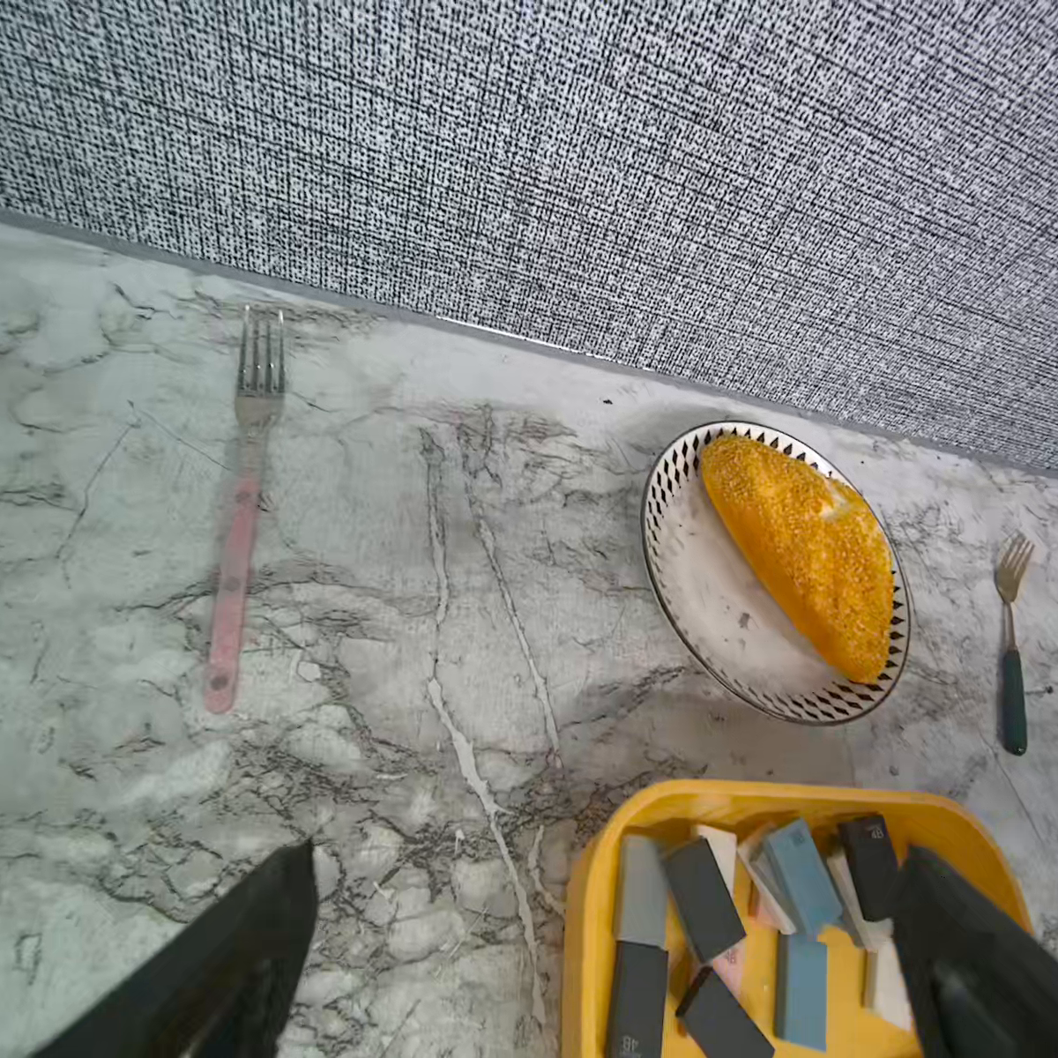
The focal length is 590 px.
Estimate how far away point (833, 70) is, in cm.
33.8
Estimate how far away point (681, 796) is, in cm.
26.5
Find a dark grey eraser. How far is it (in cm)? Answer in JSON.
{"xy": [704, 905], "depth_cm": 27.7}
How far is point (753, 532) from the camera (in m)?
0.352
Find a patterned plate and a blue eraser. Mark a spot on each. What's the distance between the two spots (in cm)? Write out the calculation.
Patterned plate: pixel (727, 619), depth ≈ 37.9 cm
Blue eraser: pixel (793, 850), depth ≈ 29.0 cm
Difference in the image plane ≈ 9.5 cm
Depth difference = 37.9 − 29.0 = 8.9 cm
Straight-line distance = √(difference in the image plane² + depth difference²) = √(9.5² + 8.9²) = 13.0 cm
